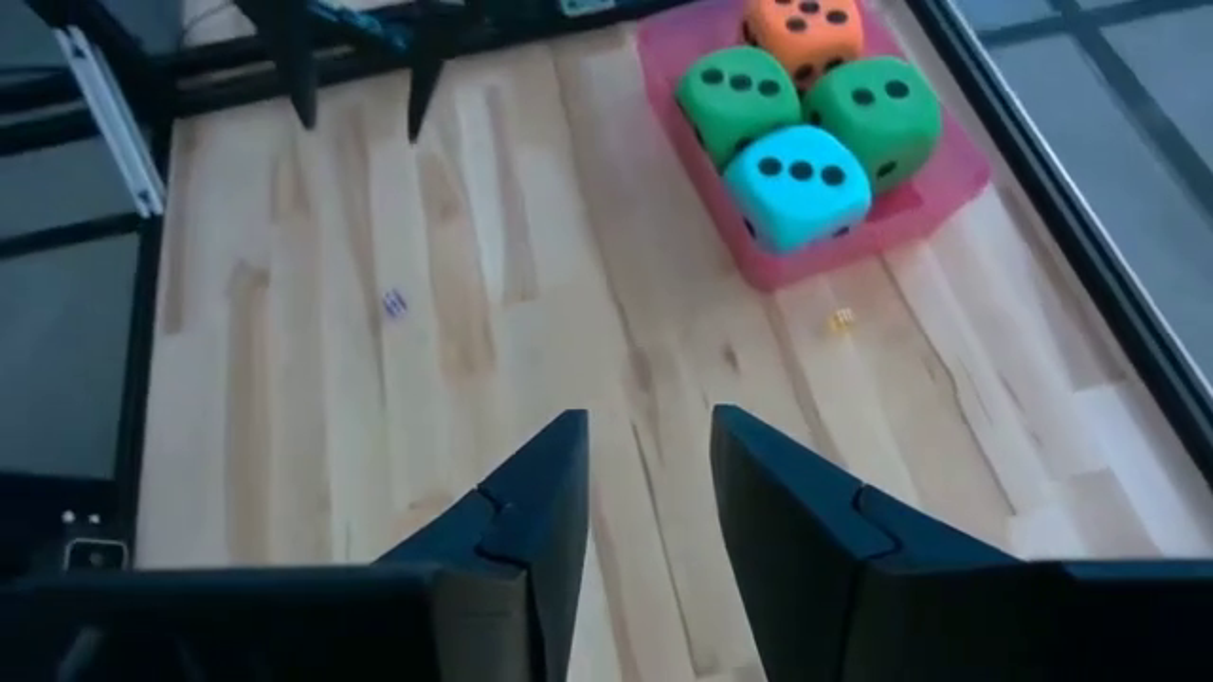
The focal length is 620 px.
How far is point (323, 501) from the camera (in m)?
0.437
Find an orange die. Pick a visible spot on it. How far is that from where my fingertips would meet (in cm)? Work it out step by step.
Where the fingertips would meet: pixel (662, 442), depth ≈ 10.9 cm
Orange die: pixel (802, 29), depth ≈ 48.1 cm
Forward = object depth − fingertip depth = 48.1 − 10.9 = 37.2 cm
Right of the fingertips ≈ 14.7 cm
Down from the fingertips ≈ -25.9 cm
Straight-line distance = √(forward² + right² + down²) = √(37.2² + 14.7² + (-25.9)²) = 47.7 cm
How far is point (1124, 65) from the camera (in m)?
1.594
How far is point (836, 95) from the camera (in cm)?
45.1
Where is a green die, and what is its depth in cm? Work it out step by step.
Position in the image: (872, 114)
Edge pixels: (839, 65), (925, 161)
Size in the image = √((925 − 839)² + (161 − 65)²) = 129 px
Physical size ≈ 9.8 cm
Depth = focal length × physical size / size in the image = 620 × 9.8 / 129 = 47.1 cm
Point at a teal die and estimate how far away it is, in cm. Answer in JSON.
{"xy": [800, 184], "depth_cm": 42.3}
